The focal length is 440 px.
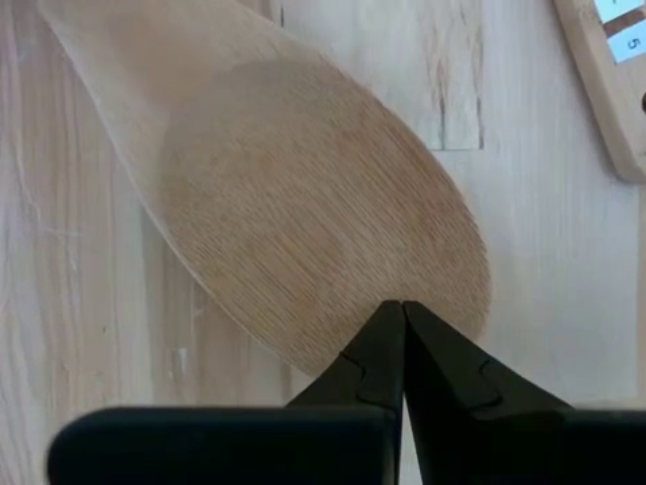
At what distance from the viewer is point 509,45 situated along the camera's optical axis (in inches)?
4.26

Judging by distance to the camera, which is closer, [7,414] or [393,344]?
[393,344]

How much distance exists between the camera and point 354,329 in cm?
10.9

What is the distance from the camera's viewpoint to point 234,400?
114 millimetres

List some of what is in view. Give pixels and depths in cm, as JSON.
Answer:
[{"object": "wooden spoon", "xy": [322, 217], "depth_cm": 10.6}]

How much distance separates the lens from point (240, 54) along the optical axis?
104 millimetres

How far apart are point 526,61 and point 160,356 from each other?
0.392 ft

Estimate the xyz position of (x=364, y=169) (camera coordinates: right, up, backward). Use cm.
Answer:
(1.0, 1.8, -10.5)

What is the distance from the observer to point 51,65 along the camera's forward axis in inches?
4.26

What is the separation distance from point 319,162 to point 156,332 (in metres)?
0.058

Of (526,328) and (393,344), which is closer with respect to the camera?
(393,344)

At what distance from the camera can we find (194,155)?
0.347 ft

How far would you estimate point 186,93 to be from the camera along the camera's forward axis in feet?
0.344

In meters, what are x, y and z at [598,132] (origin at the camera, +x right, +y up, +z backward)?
(0.073, 0.029, -0.110)

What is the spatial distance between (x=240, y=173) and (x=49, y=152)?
0.150 feet

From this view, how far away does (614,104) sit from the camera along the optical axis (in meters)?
0.108

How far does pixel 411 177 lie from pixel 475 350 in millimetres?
47
